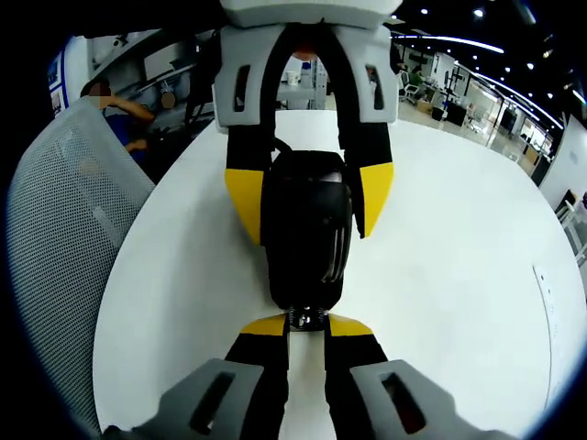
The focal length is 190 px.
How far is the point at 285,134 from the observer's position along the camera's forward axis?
307 millimetres

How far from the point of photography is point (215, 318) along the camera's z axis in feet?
0.398

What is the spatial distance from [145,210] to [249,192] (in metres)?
0.200

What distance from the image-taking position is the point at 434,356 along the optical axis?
0.315 ft

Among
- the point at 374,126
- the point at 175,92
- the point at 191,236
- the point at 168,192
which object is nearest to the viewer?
the point at 374,126

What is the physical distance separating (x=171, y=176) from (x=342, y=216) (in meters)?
0.273

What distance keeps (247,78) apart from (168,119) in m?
1.157

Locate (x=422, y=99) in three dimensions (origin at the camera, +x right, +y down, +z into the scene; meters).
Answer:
(2.831, -2.942, 3.169)

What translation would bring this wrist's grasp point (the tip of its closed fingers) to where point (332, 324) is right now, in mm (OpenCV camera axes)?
(12, -10, -34)

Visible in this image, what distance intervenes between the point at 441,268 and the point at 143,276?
0.284m

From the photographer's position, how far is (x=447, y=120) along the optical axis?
3.045 metres

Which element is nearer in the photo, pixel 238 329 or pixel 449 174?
pixel 238 329

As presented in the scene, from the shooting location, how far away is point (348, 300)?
5.21 inches

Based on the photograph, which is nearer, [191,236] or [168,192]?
[191,236]

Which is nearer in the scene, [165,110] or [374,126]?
[374,126]

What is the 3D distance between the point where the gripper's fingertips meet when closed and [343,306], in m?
0.027

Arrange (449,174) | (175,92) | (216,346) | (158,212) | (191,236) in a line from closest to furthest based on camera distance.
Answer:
1. (216,346)
2. (191,236)
3. (158,212)
4. (449,174)
5. (175,92)

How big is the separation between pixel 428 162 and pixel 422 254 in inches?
7.92

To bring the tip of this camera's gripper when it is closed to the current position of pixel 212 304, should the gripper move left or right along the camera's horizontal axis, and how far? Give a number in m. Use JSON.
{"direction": "left", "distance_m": 0.071}

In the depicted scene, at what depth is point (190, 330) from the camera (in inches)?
4.44

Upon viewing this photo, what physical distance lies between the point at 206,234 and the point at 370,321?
0.160 metres

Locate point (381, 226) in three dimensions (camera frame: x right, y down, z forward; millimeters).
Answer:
(77, 1, 177)

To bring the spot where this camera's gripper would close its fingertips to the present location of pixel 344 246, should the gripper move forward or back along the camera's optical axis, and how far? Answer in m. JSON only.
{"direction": "back", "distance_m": 0.033}

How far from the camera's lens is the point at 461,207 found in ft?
0.653

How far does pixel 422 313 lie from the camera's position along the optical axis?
120 mm

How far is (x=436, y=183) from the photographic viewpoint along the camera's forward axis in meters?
0.229

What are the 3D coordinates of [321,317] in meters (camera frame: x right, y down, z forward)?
(0.013, 0.059, 0.114)
